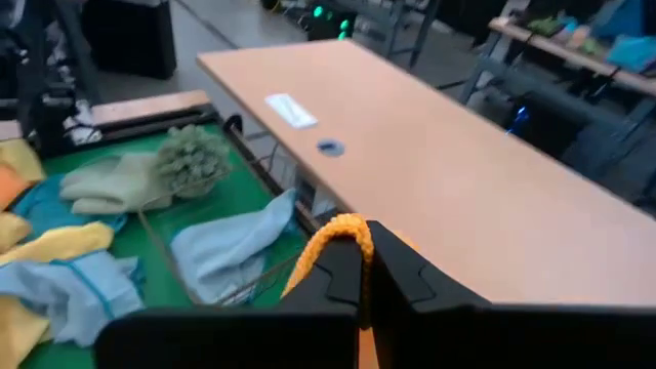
Check whether the distance from the camera to the spot at x=525, y=64 exceeds 200 centimeters. yes
From where the camera sits, does the spot at x=205, y=42 lie nearer than the spot at x=597, y=51? no
The spot at x=190, y=75 vs the spot at x=218, y=60, which is nearer the lens? spot at x=218, y=60
What distance separates the spot at x=396, y=163 from the camera? Measure in centimetres. Leave out the unit. 90
Give me the range from the camera to the spot at x=226, y=31. Measure in centimetres. Leave out the unit. 367
